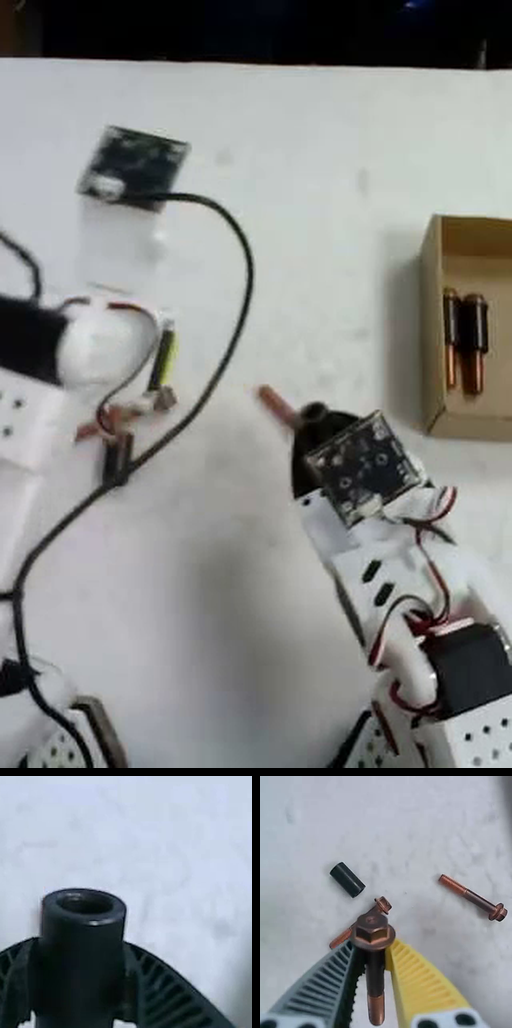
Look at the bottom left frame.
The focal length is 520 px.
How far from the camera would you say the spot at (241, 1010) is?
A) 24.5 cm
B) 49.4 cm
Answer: A)
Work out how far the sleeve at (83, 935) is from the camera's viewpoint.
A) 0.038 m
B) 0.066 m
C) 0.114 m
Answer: C)
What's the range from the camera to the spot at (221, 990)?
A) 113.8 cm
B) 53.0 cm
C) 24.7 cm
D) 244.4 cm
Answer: C)
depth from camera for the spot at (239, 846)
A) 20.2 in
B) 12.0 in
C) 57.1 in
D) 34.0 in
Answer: B)
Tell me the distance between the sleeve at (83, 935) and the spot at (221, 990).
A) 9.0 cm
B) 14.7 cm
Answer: B)
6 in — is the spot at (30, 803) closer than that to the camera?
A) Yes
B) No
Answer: B)
